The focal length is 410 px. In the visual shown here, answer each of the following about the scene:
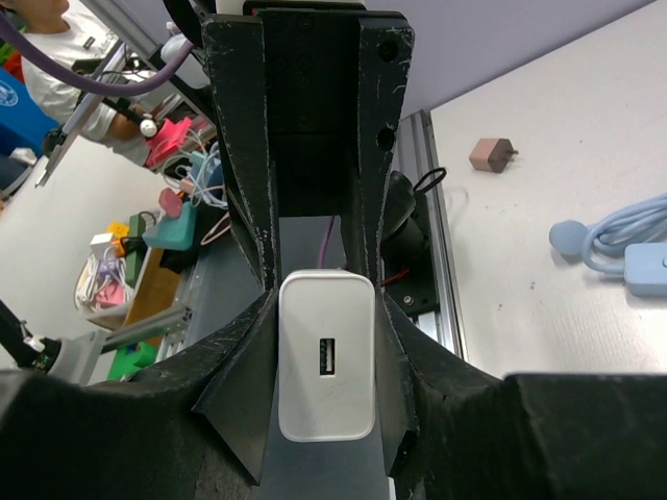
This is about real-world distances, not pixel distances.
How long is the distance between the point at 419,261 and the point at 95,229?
1442 millimetres

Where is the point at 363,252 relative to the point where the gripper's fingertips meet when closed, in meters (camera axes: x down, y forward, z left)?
(-0.017, 0.018, -0.014)

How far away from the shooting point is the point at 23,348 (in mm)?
802

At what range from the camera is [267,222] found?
0.531 ft

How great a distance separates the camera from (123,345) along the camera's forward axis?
85.2cm

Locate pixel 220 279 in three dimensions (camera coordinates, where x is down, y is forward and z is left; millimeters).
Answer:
(63, 809, 240)

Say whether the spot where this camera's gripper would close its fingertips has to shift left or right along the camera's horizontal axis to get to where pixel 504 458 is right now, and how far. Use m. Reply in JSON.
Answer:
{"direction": "right", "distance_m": 0.019}

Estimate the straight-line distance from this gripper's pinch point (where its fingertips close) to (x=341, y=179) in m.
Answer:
0.08

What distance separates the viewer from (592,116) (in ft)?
1.72

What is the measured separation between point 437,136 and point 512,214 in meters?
0.22

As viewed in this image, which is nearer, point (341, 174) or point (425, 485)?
point (425, 485)

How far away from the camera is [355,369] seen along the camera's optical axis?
133mm

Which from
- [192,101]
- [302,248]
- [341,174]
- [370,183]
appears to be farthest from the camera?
[302,248]

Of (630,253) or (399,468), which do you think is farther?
(630,253)

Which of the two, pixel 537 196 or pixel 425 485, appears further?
pixel 537 196

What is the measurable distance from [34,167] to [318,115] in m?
2.62

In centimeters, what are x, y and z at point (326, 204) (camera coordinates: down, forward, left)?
(-2.3, 21.5, 0.8)

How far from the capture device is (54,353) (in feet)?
2.77

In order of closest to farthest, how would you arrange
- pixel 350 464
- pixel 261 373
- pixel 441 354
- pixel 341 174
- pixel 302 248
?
pixel 441 354 → pixel 261 373 → pixel 341 174 → pixel 350 464 → pixel 302 248

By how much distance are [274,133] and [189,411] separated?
145mm

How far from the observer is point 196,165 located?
0.90m

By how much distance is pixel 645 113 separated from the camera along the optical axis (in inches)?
19.10

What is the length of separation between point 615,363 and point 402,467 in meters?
0.39

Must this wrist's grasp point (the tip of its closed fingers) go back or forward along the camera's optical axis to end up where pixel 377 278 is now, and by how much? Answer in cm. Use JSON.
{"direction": "forward", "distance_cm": 1.9}

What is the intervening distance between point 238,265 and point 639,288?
0.64 m

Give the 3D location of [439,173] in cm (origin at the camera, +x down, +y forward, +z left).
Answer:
(-11.5, 62.9, -15.0)

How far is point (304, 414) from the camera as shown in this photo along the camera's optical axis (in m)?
0.13
